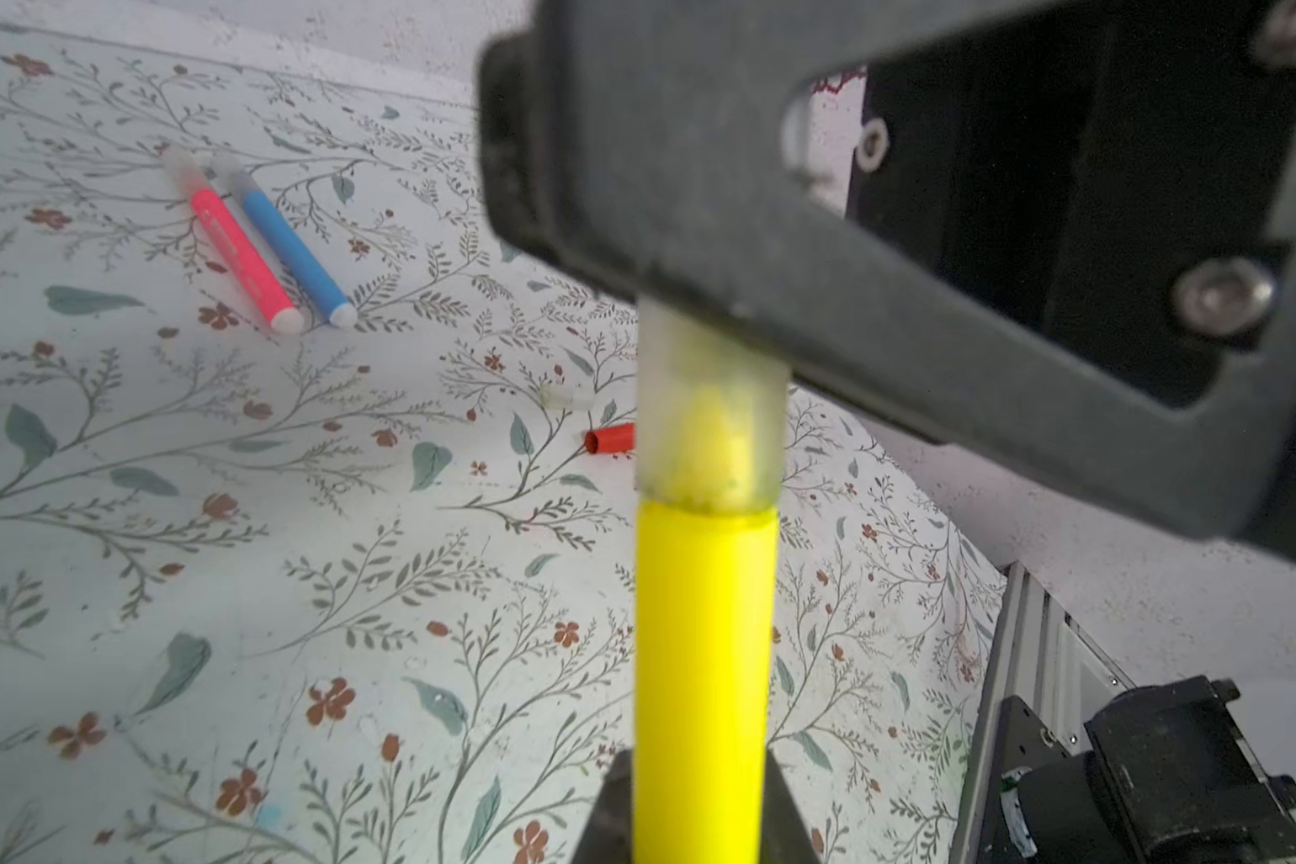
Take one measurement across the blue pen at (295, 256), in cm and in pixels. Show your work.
Real span ≈ 13.8 cm
Edges: (214, 153), (351, 327)
Apparent span = √((351 − 214)² + (327 − 153)²) = 221 px
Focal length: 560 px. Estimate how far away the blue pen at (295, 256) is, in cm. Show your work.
Depth = focal length × real span / apparent span = 560 × 13.8 / 221 = 35.0 cm
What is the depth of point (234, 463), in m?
0.257
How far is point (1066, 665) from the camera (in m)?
0.553
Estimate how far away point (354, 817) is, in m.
0.207
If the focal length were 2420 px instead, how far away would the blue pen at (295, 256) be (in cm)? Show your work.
Depth = focal length × real span / apparent span = 2420 × 13.8 / 221 = 151.1 cm
